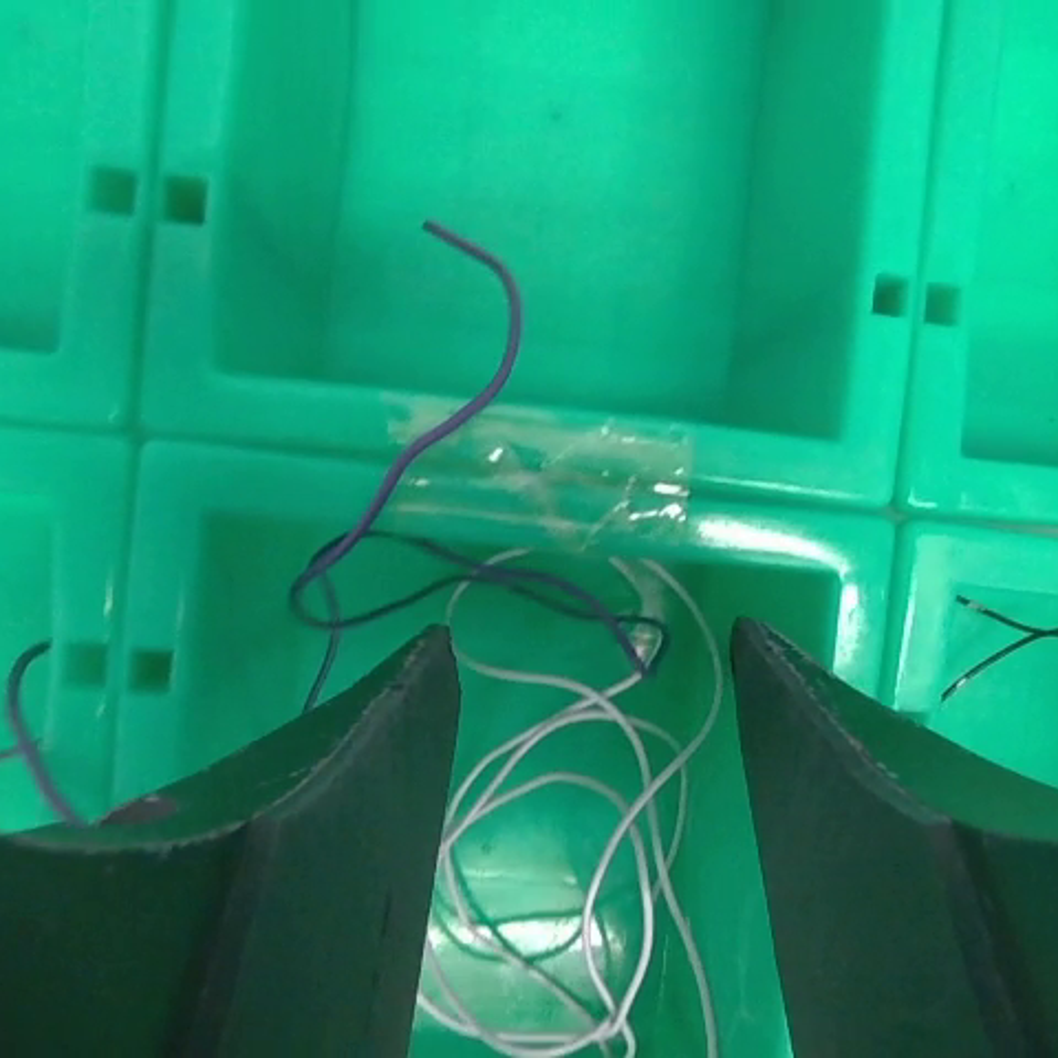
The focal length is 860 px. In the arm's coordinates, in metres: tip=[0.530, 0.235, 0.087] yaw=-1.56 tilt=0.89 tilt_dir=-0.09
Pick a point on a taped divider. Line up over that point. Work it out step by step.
Taped divider: pixel (536, 452)
Where the gripper would land: (570, 615)
Offset right in the image ≈ -0.011 m
Offset up in the image ≈ 0.031 m
Image right, in the arm's axes = (cos(yaw), sin(yaw)) = (cos(-1.56), sin(-1.56)) = (0.011, -1.000)
Image up, in the arm's axes = (-sin(yaw), cos(yaw)) = (1.000, 0.011)
Move = offset right × image right + offset up × image up = -0.011 × (0.011, -1.000) + 0.031 × (1.000, 0.011) = (0.031, 0.011) m
Goal = tip + move = (0.530, 0.235) + (0.031, 0.011) = (0.561, 0.246) m
Distance to move = √(0.031² + 0.011²) = 0.033 m
Lined up before the move (within 0.02 m)? 0.033 ≥ 0.02, so no
